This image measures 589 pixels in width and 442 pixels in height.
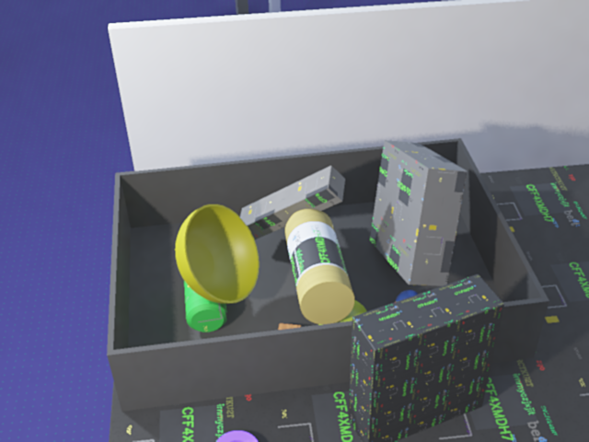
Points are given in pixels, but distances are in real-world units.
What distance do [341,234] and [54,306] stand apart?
141.2 cm

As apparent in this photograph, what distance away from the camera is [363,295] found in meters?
1.265

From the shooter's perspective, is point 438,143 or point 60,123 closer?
point 438,143

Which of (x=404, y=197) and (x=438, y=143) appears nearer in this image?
(x=404, y=197)

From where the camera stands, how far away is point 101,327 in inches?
95.15

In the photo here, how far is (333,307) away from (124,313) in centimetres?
32.3

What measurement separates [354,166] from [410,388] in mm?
498

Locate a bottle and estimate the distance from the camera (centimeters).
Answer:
(318,267), 110.8 centimeters

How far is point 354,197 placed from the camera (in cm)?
143.1

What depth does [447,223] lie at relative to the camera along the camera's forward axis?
44.41 inches

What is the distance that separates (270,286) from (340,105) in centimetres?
52.2

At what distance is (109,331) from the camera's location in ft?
3.480

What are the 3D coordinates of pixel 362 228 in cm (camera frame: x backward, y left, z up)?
(-138.8, -11.9, -1.4)

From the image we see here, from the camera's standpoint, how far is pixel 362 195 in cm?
143.1

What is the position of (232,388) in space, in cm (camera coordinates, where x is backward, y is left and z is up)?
(-110.9, 8.7, -23.4)

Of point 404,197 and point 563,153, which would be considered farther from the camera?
point 563,153

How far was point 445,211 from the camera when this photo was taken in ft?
3.682

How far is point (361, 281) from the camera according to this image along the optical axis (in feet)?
4.229
